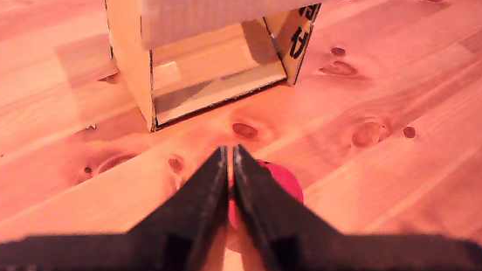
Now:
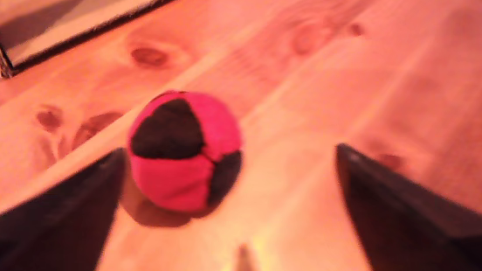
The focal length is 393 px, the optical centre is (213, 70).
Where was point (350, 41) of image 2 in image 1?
[402, 141]
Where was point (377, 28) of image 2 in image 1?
[428, 133]
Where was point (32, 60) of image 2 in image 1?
[170, 122]
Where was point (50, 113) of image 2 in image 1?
[176, 160]
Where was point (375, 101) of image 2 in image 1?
[414, 193]
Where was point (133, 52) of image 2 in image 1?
[233, 125]
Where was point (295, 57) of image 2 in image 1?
[354, 147]
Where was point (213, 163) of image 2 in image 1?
hidden
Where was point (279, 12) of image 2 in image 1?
[347, 109]
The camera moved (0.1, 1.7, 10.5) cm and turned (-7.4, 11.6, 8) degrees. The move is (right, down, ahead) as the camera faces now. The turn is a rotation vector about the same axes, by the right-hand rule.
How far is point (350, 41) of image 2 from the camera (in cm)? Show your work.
In image 1: (402, 141)
Lens distortion: small
Corrected for the turn = (402, 141) rotated by (7.4, -11.6, -8) degrees = (314, 67)
Shift in x = 314 - 350 = -36 px
Pixels from centre = 314 - 213 = 101 px
Depth = (focal length × move right - pixels from centre × move ahead) / shift = (393 × 0.1 - 101 × 10.5) / (-36) = (39.3 - 1060.5) / (-36) = -1021.2 / (-36) = 28.4 cm
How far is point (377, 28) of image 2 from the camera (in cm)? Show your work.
In image 1: (428, 133)
Lens distortion: small
Corrected for the turn = (428, 133) rotated by (7.4, -11.6, -8) degrees = (335, 56)
Shift in x = 335 - 377 = -42 px
Pixels from centre = 335 - 213 = 122 px
Depth = (focal length × move right - pixels from centre × move ahead) / shift = (393 × 0.1 - 122 × 10.5) / (-42) = (39.3 - 1281) / (-42) = -1241.7 / (-42) = 29.6 cm
